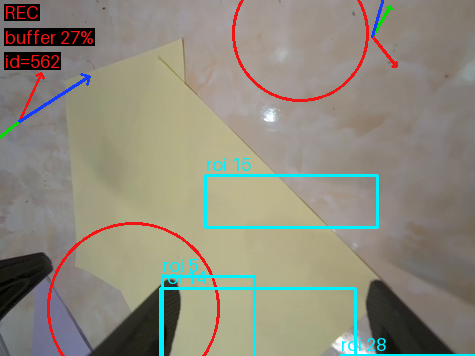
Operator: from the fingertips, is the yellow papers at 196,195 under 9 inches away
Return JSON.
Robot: {"estimate": true}
